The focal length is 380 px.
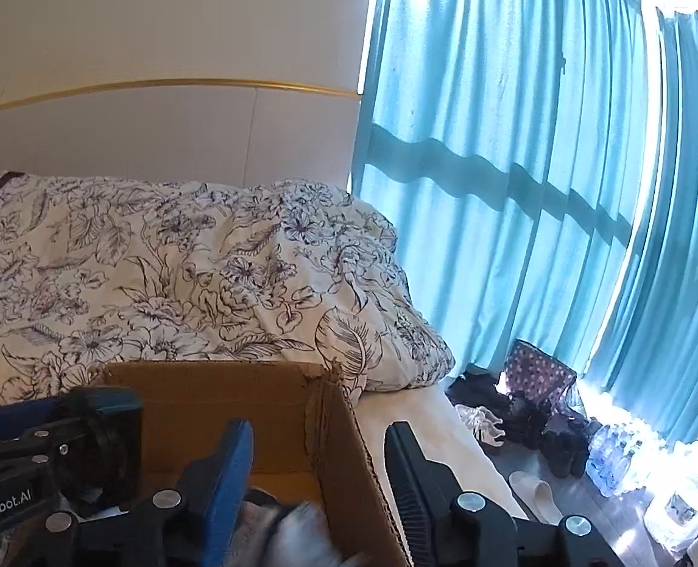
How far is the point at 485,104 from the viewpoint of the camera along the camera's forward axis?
4.128 feet

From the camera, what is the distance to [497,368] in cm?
167.6

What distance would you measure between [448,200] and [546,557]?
1.394 metres

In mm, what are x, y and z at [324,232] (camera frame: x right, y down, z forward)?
(-44, -94, 697)

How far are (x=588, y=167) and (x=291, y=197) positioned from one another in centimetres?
145.2

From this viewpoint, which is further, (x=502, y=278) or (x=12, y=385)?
(x=502, y=278)

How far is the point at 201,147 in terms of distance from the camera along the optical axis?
106.6cm

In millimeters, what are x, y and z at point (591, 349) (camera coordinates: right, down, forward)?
(1382, 325, 1793)

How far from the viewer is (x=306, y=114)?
110.6 cm

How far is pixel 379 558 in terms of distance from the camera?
18.3 centimetres

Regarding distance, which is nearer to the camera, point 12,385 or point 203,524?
point 203,524

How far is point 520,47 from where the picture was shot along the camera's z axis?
1.191 m

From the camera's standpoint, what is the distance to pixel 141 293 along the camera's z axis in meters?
0.541

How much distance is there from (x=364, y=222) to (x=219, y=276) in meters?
0.387

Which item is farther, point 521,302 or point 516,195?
point 521,302

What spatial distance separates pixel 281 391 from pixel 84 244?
551 millimetres

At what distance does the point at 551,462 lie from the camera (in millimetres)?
1264

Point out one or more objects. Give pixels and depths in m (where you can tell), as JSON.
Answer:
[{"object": "cardboard box", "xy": [351, 459], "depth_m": 0.260}, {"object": "blurred white packet", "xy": [296, 563]}]
